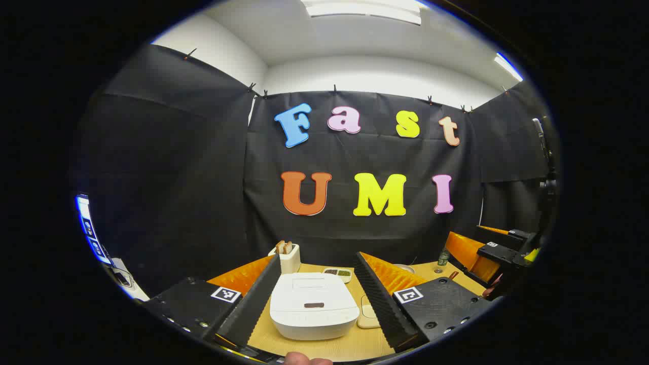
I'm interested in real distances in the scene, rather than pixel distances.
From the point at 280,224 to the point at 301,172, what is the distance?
37.6 centimetres

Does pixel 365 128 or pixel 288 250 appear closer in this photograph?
pixel 288 250

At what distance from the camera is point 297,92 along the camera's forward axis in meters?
0.950

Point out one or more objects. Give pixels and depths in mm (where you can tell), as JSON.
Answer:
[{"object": "screen", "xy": [88, 228]}, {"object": "white rice cooker", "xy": [314, 304]}, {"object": "white chopstick holder", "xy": [290, 257], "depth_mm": 657}]

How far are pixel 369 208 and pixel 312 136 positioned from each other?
23.53 inches

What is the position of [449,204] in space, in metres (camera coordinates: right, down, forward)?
(0.793, 0.124, 0.785)

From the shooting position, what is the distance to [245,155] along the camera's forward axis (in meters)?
0.931

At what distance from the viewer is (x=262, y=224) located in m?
0.927

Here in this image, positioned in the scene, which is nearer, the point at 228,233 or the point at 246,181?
the point at 228,233

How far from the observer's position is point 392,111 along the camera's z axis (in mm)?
914

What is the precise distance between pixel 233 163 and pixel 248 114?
40.5 cm

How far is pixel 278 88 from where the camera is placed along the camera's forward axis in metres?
1.173

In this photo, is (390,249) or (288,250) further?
(390,249)

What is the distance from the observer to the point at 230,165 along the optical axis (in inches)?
32.50

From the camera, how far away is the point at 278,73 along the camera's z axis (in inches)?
48.70

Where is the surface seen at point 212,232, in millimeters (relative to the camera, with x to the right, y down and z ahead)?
(-599, 281, 693)

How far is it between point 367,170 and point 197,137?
0.973m

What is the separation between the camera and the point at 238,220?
868 millimetres
